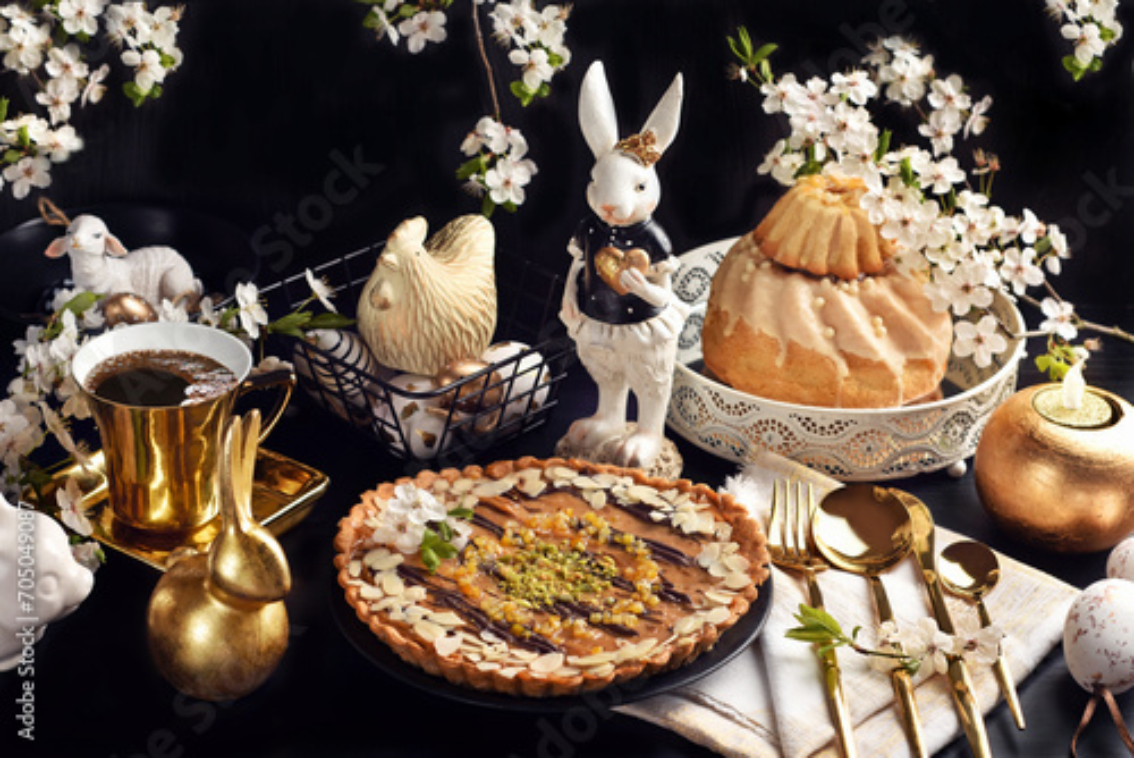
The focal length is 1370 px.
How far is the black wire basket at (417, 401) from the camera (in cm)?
121.6
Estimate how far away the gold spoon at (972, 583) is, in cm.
107.6
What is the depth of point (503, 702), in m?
0.929
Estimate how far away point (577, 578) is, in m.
1.022
